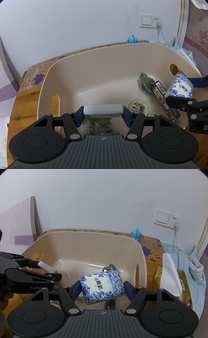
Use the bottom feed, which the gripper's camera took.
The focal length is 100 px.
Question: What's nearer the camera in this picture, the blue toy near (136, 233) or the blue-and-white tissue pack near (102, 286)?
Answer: It's the blue-and-white tissue pack.

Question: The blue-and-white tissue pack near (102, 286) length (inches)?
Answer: Roughly 2.3 in.

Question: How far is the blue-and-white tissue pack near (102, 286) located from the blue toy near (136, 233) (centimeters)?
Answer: I get 36.5 cm.

